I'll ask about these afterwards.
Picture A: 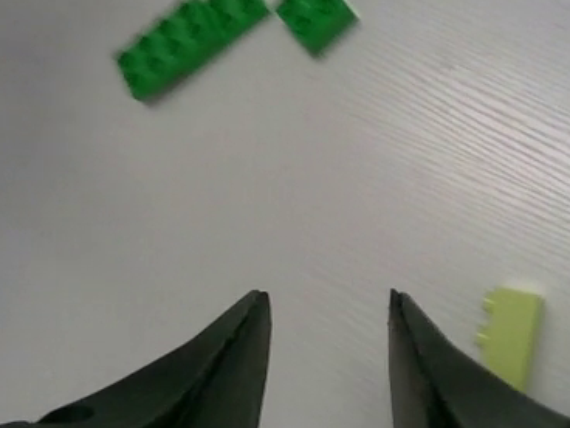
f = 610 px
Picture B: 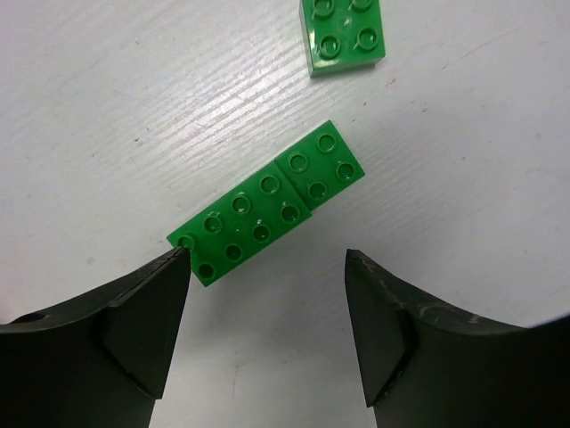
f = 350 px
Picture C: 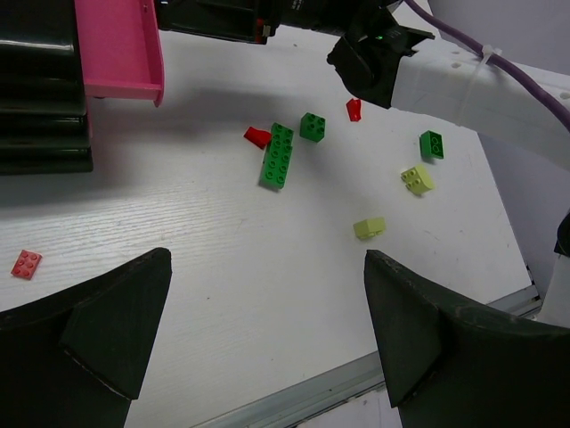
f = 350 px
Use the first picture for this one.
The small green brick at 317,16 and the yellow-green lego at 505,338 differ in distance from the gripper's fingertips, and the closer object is the yellow-green lego.
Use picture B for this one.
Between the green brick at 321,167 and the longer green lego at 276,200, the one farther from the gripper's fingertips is the green brick.
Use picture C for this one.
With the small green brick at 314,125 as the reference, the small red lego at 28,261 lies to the left in the picture.
